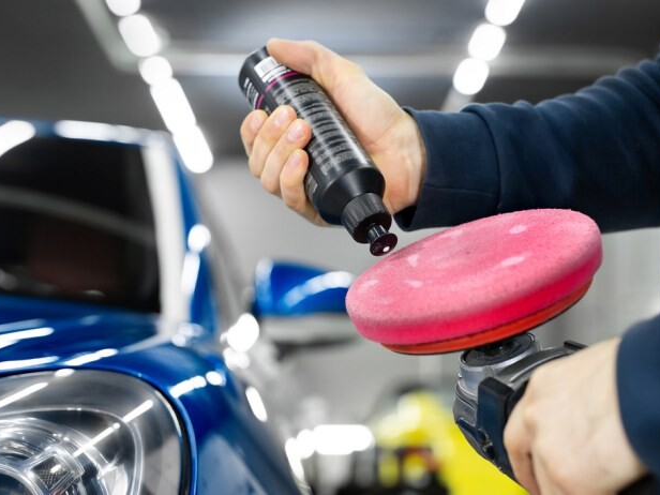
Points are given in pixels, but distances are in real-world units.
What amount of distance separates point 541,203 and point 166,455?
0.60 metres

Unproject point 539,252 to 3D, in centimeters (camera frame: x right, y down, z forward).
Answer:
(18, 0, 65)

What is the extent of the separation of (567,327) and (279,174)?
6.16 meters

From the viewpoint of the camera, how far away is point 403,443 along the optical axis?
409 centimetres

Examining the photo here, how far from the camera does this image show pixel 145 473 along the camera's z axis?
73 centimetres

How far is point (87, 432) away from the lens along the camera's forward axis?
0.75m

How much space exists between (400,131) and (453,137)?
11 centimetres

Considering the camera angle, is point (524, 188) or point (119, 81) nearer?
point (524, 188)

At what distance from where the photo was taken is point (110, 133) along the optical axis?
1847 mm

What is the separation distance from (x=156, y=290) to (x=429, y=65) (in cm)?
523

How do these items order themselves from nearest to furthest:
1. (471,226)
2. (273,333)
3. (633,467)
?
(633,467) → (471,226) → (273,333)

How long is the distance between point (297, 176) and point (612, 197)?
17.7 inches

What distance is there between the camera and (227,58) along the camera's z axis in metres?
6.20

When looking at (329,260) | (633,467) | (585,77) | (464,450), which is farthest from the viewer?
(329,260)

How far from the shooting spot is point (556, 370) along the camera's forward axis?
1.89ft

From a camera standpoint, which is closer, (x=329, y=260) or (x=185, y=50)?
(x=185, y=50)

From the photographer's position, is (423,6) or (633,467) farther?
(423,6)

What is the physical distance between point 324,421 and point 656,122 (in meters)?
2.99

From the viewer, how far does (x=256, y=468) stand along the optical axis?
0.80 meters

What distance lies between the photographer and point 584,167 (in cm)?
105

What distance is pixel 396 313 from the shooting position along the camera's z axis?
0.66 metres

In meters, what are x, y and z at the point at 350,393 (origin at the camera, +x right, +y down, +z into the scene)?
(0.22, 1.56, 8.08)

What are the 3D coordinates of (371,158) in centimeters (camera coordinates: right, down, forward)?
(6, -12, 103)
